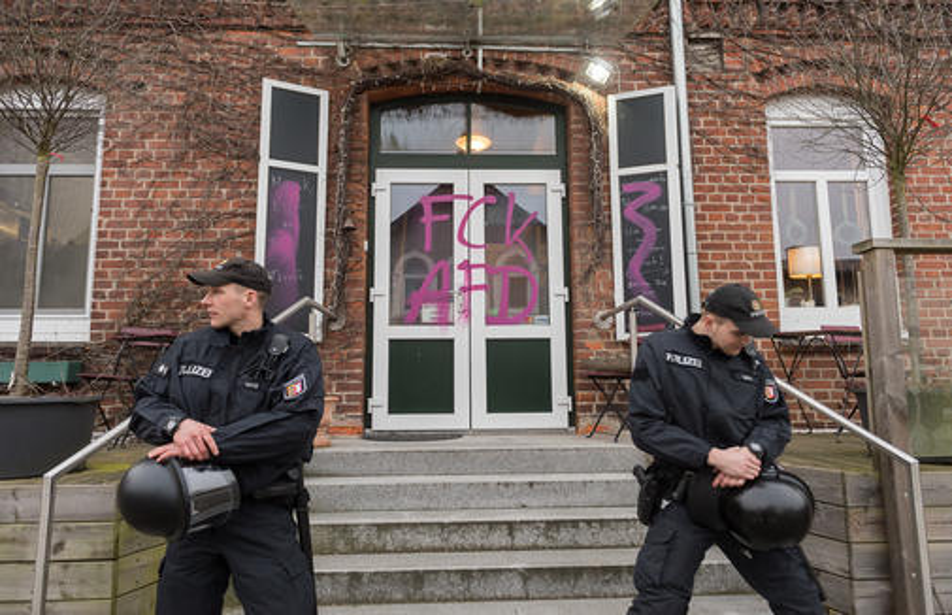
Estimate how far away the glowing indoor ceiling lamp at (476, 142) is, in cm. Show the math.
Opposite edges: (455, 145), (492, 141)
True span ≈ 34.7 cm
Span in pixels = √((492 − 455)² + (145 − 141)²) = 37 px
Focal length ≈ 600 px
Distance from the camera = focal length × true span ÷ span in pixels = 600 × 34.7 ÷ 37 = 562.7 cm
